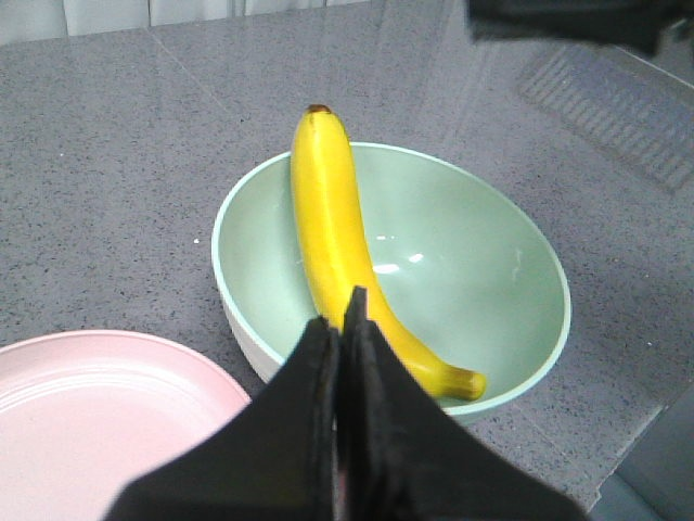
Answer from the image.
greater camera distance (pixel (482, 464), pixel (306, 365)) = pixel (306, 365)
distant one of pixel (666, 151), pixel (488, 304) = pixel (666, 151)
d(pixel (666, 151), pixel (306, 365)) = 27.1 in
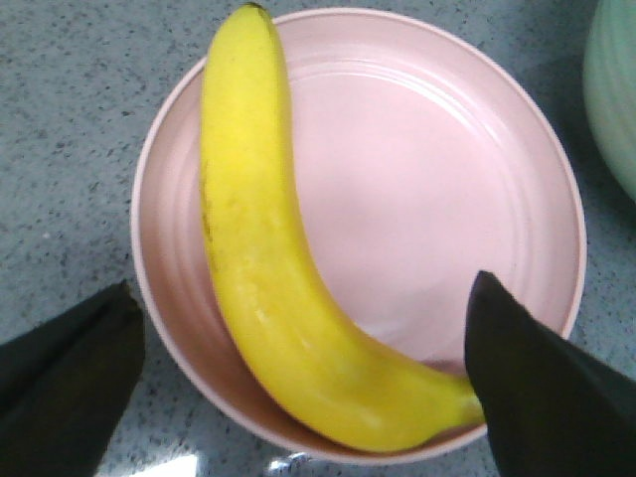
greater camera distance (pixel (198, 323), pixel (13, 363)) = pixel (198, 323)
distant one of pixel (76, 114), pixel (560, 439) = pixel (76, 114)
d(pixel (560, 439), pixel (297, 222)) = 5.0 in
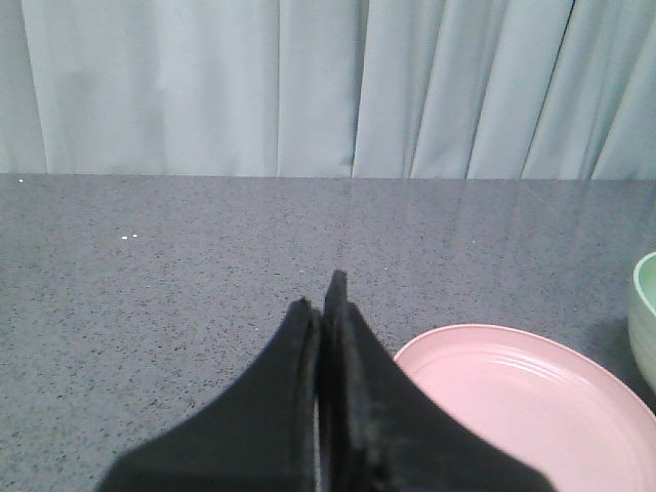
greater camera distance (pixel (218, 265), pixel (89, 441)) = pixel (218, 265)
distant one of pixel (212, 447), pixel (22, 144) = pixel (22, 144)
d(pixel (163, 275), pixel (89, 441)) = 7.8 in
